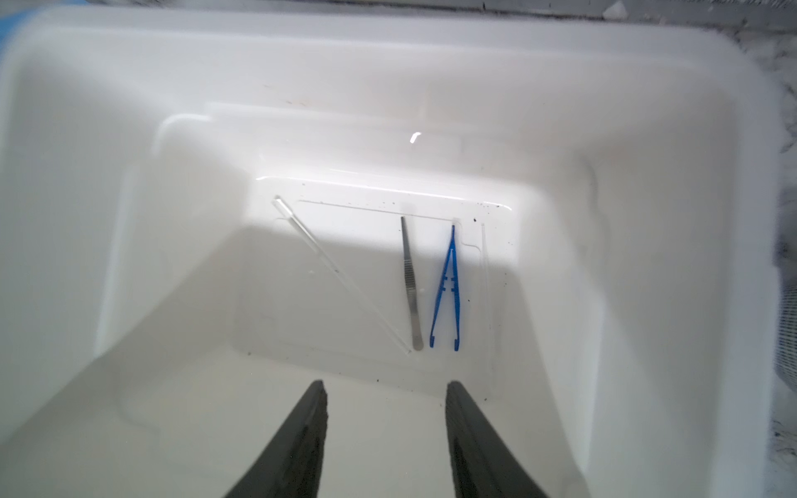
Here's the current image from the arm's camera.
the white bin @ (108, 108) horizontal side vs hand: left
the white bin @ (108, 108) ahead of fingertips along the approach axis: 12.2 cm
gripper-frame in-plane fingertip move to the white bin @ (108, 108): 16.4 cm left and 7.8 cm up
